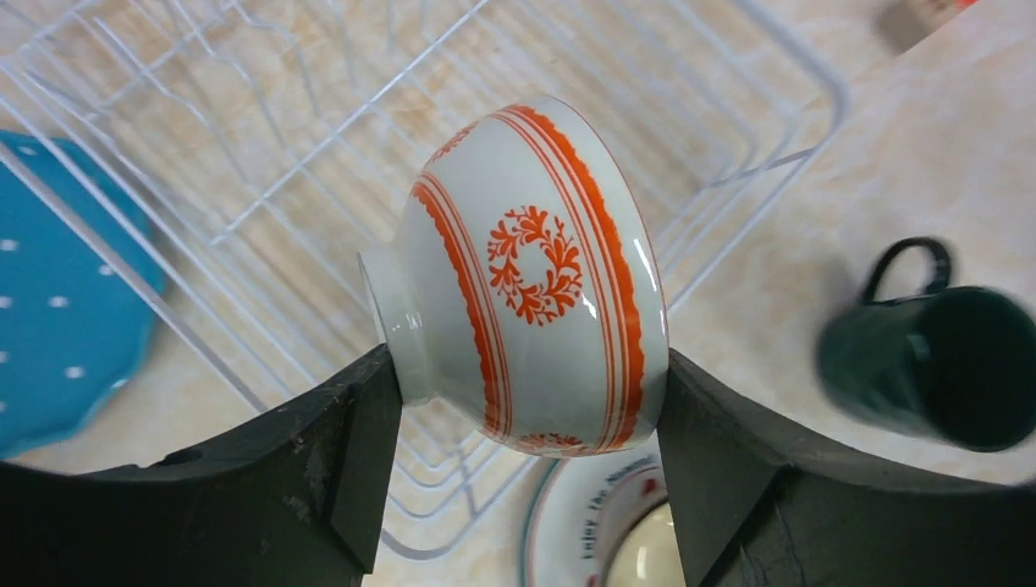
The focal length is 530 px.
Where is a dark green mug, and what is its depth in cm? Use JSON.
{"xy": [940, 360], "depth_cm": 33.5}
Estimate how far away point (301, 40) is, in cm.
36.1
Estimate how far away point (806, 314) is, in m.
0.37
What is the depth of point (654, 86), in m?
0.38
